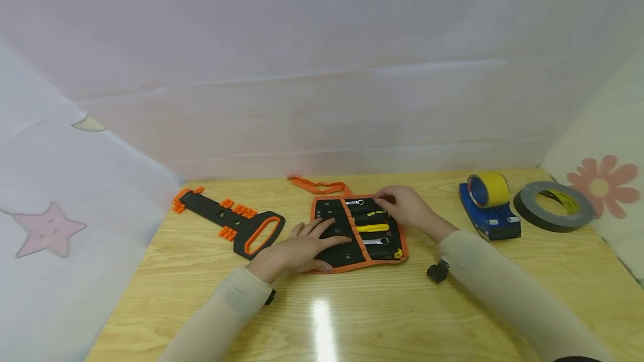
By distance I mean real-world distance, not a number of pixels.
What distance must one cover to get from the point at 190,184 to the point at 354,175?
1.484 feet

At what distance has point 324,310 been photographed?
0.437m

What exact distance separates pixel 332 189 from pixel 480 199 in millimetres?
347

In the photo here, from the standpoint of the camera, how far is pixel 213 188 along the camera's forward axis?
2.147 feet

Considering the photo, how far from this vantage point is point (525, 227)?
516mm

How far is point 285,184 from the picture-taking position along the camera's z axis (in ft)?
2.109

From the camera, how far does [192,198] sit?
0.626m

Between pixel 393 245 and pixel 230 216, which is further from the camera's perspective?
pixel 230 216

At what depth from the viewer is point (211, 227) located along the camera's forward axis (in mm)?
575

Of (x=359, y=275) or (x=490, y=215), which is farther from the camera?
(x=490, y=215)

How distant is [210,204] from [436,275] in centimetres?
54.3

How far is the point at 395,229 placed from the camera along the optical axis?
530 mm

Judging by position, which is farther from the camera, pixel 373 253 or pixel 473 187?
pixel 473 187

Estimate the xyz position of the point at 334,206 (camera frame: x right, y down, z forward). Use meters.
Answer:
(0.013, 0.071, 0.578)

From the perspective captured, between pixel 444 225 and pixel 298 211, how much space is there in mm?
327

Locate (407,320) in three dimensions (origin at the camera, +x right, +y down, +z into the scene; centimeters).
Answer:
(13.5, 27.1, 41.8)

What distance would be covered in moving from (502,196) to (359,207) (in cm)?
29.9

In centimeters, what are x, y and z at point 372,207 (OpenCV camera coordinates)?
(10.1, 7.0, 56.0)

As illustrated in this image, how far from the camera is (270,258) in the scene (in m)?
0.390

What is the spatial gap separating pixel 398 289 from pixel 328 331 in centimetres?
15.2

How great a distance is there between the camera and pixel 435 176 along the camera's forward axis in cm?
61.7
